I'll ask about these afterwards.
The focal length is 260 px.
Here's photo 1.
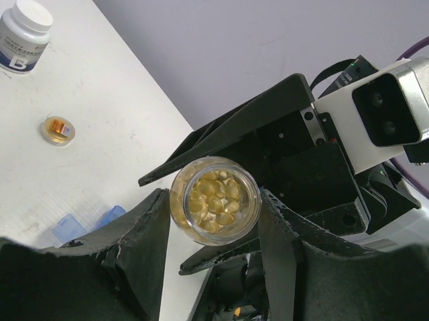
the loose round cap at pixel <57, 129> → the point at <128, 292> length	34.3 cm
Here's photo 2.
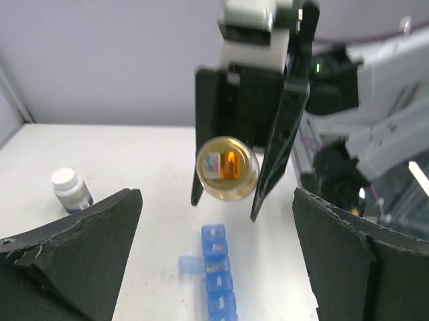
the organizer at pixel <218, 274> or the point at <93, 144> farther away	the point at <93, 144>
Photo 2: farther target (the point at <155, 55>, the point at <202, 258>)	the point at <155, 55>
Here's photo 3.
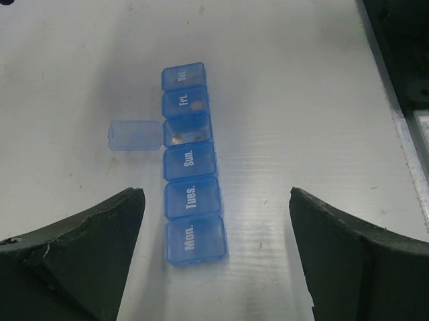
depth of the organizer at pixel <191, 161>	19.1 cm
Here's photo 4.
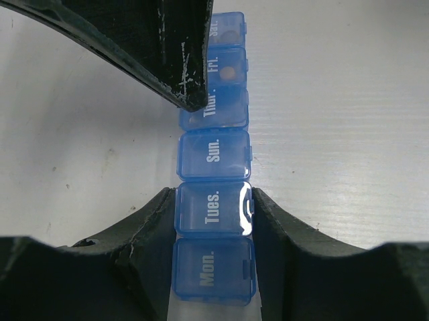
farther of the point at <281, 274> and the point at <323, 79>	the point at <323, 79>
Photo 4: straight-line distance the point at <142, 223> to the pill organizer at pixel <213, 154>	6.0 cm
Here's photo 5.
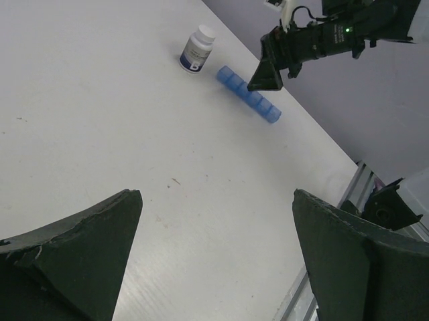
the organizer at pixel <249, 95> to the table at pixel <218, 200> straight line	28.3 cm
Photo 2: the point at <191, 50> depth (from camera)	60.6 cm
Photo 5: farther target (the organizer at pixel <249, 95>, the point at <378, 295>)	the organizer at pixel <249, 95>
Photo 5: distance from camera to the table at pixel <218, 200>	41.3 cm
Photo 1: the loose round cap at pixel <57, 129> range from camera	34.5 cm
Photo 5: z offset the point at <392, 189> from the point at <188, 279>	9.2 cm
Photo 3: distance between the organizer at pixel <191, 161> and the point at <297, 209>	8.6 cm
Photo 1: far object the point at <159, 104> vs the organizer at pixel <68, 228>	the point at <159, 104>
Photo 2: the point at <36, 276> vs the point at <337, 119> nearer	the point at <36, 276>
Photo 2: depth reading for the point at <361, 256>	7.8 cm
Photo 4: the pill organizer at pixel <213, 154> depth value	14.0 cm
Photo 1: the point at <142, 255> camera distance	8.0 cm
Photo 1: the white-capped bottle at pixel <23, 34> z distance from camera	31.2 cm
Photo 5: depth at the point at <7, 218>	26.8 cm
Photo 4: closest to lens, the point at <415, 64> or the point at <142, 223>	the point at <142, 223>
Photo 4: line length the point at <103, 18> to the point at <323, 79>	13.9 cm
